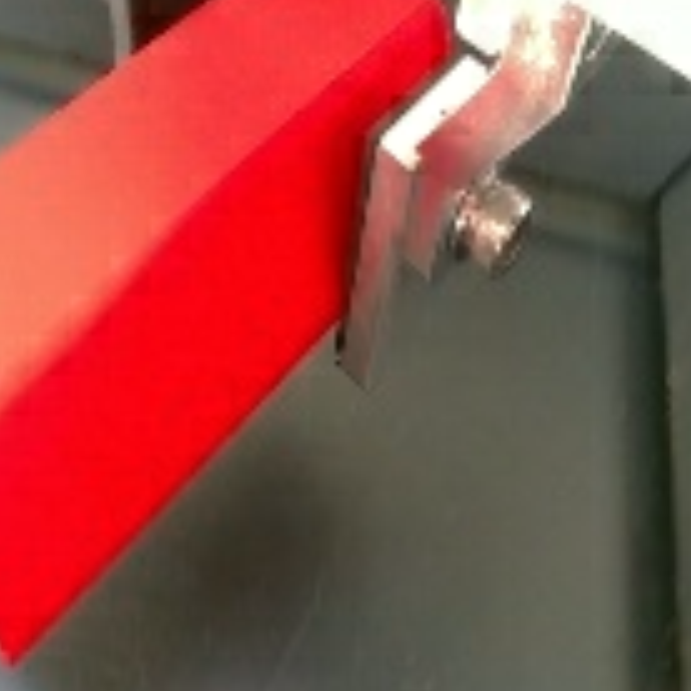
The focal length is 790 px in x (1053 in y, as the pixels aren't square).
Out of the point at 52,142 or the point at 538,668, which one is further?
the point at 538,668

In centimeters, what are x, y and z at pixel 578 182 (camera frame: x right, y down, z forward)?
(5.9, -3.1, 21.6)

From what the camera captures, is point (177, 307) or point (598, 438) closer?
point (177, 307)

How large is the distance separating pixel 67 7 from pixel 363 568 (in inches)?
5.54

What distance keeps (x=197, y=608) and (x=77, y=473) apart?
0.196 feet

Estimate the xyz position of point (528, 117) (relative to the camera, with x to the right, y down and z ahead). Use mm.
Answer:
(25, -24, 114)

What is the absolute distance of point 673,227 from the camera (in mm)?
209

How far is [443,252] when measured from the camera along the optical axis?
12.0 cm

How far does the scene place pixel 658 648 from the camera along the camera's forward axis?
0.561ft

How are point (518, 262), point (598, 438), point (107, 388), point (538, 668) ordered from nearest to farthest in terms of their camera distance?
1. point (107, 388)
2. point (538, 668)
3. point (598, 438)
4. point (518, 262)

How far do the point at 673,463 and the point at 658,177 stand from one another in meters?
0.062

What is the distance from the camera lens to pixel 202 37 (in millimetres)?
126

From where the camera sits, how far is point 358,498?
0.175m

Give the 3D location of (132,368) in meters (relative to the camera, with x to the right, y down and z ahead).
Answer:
(-0.030, 0.002, 0.107)

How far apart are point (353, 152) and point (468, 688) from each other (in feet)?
0.274

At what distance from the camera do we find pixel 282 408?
0.606 ft

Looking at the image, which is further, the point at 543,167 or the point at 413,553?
the point at 543,167

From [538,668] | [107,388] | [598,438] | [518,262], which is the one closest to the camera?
[107,388]

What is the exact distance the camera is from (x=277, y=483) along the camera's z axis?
0.174m

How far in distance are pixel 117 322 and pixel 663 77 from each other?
161 mm

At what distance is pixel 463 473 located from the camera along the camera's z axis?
0.598 feet

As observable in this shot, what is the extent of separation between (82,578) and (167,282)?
1.44 inches

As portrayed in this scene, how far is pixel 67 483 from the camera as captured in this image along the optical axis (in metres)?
0.104
